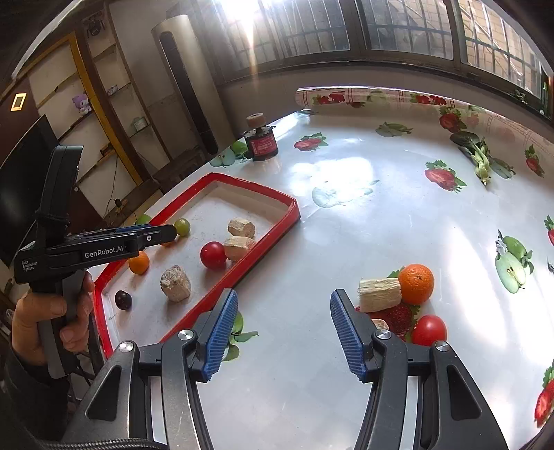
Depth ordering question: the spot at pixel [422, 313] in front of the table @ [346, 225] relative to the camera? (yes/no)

yes

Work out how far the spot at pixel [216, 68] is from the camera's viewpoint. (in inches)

approx. 58.4in

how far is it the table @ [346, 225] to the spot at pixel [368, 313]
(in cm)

approx. 11.0cm

